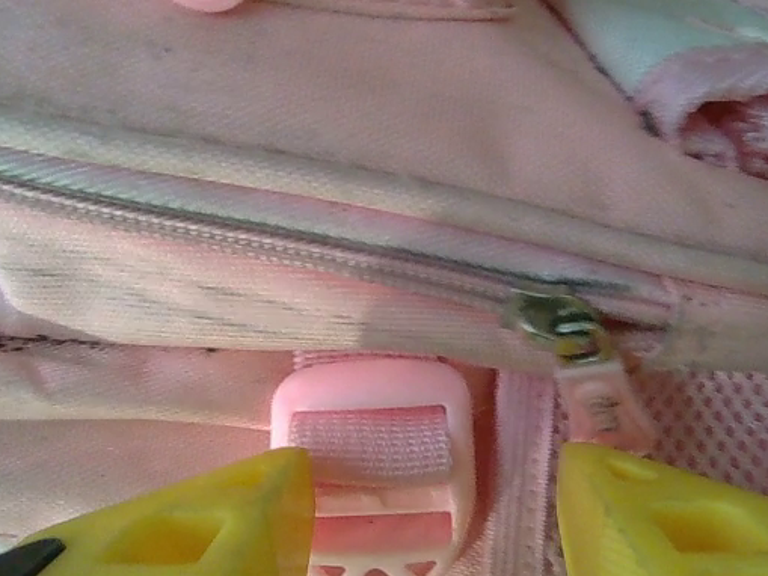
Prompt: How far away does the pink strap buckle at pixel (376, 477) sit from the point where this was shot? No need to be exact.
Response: 9cm

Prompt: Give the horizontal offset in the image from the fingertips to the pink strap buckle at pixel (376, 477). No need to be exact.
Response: 1cm to the left

